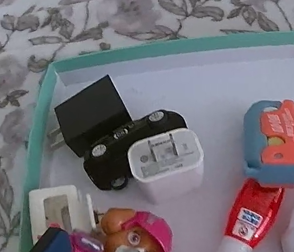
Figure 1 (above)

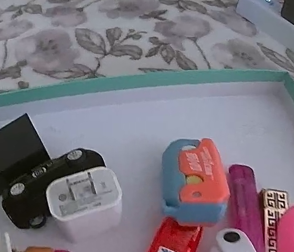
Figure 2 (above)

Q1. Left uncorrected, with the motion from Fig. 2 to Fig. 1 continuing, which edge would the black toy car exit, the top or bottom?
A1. Top.

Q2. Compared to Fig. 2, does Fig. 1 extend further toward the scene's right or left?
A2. Left.

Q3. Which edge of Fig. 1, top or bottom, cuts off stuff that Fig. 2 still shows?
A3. Top.

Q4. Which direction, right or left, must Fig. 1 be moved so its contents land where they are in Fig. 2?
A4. Left.

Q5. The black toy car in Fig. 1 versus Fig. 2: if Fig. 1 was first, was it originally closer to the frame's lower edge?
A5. No.

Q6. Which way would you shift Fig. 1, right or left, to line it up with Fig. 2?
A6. Left.

